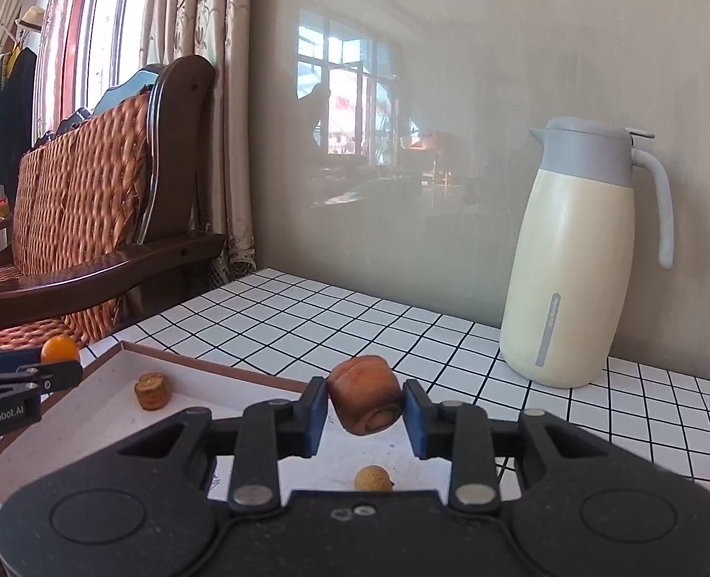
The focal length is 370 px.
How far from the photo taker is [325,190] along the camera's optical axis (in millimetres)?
625

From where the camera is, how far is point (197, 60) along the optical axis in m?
0.559

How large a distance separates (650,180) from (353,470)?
1.546 ft

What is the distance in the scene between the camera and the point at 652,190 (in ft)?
1.165

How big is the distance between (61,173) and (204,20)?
26.74 inches

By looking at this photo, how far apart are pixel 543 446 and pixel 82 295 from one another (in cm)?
57.2

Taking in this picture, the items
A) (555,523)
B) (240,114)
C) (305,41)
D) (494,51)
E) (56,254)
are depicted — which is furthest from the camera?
(56,254)

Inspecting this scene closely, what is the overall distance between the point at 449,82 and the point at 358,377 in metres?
0.475

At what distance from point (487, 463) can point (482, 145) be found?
0.485m

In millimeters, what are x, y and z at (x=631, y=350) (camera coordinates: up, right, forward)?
(-84, 386, 421)

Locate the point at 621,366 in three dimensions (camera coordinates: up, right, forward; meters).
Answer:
(-0.097, 0.338, 0.387)

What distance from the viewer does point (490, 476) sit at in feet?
0.198

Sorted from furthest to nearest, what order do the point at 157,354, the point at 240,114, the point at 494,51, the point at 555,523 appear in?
the point at 240,114 > the point at 494,51 > the point at 157,354 > the point at 555,523

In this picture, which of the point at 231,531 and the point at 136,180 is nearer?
the point at 231,531

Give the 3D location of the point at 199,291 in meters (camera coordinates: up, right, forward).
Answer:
(-0.004, -0.301, 0.690)

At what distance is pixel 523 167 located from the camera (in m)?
0.446

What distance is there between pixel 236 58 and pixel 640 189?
0.684 meters

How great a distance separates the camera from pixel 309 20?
537mm

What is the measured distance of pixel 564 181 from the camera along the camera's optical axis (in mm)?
312

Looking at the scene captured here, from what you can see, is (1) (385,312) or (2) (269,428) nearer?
(2) (269,428)

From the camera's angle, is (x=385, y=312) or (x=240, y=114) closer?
(x=385, y=312)

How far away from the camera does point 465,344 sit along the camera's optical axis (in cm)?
45.1

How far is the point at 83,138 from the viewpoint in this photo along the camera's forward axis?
74.5 centimetres
